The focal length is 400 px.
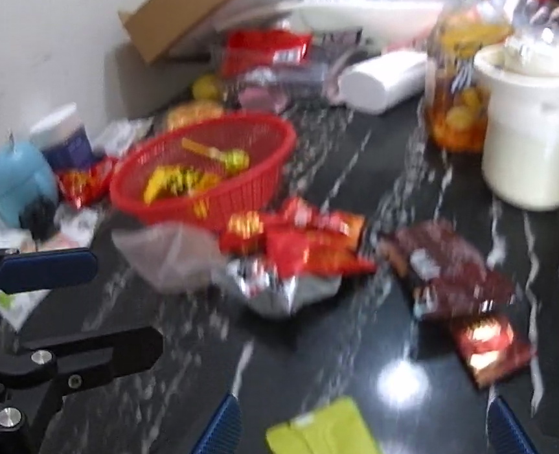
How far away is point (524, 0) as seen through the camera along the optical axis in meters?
0.535

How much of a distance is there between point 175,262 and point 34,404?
0.164m

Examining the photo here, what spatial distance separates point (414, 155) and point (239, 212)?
206mm

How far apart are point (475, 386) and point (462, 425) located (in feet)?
0.091

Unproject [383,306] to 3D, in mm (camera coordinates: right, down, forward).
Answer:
(69, 53, 258)

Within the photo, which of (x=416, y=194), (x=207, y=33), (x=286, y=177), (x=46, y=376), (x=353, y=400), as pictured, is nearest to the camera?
(x=46, y=376)

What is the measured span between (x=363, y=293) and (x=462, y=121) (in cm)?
23.4

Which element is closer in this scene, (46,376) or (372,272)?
(46,376)

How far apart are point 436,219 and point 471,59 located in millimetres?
171

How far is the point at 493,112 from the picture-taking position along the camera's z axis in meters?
0.290

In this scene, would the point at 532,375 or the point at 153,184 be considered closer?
the point at 532,375

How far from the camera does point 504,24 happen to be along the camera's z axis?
315mm

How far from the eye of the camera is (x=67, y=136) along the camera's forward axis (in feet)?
1.528

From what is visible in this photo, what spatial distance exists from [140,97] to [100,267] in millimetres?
431

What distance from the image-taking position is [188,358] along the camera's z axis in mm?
255

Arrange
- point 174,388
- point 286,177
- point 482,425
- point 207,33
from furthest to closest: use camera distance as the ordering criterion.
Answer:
point 207,33 > point 286,177 > point 174,388 > point 482,425

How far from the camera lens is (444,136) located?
0.399 metres

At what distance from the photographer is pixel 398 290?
10.48 inches

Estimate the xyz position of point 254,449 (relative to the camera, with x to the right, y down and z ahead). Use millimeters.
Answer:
(-19, 121, 196)

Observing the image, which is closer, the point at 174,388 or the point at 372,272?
the point at 174,388

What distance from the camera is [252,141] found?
42.0cm

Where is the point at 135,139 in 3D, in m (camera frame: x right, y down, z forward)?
(-0.209, -0.128, 0.537)

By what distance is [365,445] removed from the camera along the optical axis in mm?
178
